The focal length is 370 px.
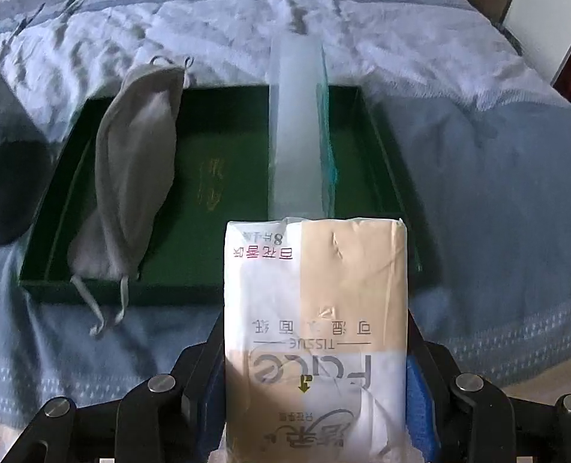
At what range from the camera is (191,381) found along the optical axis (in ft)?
0.260

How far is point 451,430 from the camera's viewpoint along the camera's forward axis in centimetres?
6.5

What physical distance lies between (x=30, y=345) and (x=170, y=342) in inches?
4.78

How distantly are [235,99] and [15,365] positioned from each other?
1.054ft

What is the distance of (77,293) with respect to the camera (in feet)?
0.775

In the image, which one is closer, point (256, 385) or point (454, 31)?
point (256, 385)

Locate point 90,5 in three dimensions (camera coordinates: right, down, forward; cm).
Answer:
(-40.1, -44.5, 57.9)

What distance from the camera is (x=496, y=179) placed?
350 millimetres

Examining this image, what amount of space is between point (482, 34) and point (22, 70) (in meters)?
0.809

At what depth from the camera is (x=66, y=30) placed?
1.656ft

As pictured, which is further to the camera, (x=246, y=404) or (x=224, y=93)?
(x=224, y=93)

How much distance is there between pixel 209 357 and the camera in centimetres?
8.9

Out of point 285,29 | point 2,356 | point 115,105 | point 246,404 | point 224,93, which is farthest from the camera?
point 285,29

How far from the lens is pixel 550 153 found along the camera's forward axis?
373 mm

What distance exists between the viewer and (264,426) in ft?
0.284

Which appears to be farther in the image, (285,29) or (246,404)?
(285,29)

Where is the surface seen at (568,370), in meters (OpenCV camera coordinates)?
(0.232, 0.120, 0.231)

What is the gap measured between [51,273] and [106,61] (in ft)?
1.072

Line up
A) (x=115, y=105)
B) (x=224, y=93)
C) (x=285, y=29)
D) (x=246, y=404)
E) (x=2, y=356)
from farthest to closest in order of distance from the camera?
1. (x=285, y=29)
2. (x=224, y=93)
3. (x=115, y=105)
4. (x=2, y=356)
5. (x=246, y=404)

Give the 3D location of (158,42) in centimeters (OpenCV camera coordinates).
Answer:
(-19.2, -27.6, 48.4)

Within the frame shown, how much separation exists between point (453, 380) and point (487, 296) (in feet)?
0.774

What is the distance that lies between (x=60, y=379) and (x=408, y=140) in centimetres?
39.4

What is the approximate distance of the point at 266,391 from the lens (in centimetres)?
8.9
